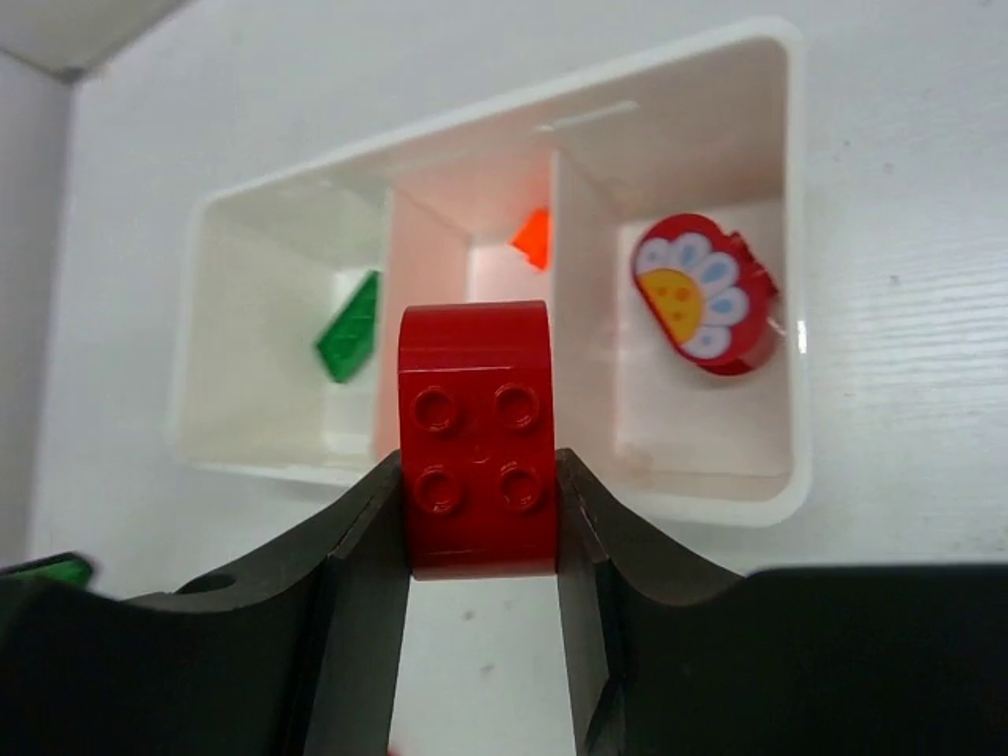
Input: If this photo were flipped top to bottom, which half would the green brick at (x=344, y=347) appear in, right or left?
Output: left
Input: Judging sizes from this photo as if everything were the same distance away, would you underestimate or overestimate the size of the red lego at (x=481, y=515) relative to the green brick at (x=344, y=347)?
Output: overestimate
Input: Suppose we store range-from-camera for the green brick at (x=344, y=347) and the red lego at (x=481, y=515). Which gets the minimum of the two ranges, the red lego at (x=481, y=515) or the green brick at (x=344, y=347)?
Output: the red lego
